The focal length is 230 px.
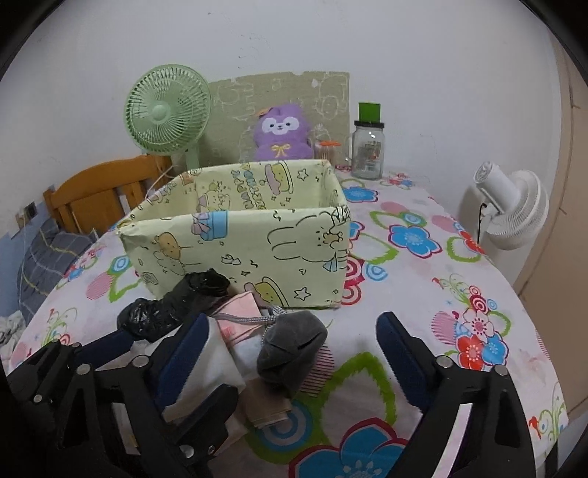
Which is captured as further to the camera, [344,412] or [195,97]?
[195,97]

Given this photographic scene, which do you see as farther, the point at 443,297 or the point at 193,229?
the point at 443,297

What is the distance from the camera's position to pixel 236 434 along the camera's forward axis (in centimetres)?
10.1

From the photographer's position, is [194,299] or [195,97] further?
[195,97]

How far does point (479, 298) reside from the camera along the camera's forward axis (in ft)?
0.609

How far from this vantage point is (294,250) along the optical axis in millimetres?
158

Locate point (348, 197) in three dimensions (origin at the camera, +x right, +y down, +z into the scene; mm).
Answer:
(105, -102, 407)

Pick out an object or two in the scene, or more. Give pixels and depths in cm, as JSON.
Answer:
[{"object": "desk", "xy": [423, 294], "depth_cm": 20.3}, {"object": "green lid", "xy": [369, 113], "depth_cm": 41.5}]

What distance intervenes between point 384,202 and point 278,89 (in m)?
0.425

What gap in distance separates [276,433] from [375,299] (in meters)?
0.148

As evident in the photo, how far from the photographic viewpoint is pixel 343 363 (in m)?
0.155

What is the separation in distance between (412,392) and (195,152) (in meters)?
0.612

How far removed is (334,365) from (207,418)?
11.2cm

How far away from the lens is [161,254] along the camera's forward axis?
16.5cm

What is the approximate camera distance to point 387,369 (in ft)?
0.478

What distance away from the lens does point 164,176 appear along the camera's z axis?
2.008ft

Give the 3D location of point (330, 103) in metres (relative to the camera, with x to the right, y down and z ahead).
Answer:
(0.105, -0.408, 0.518)

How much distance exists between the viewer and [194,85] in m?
0.337
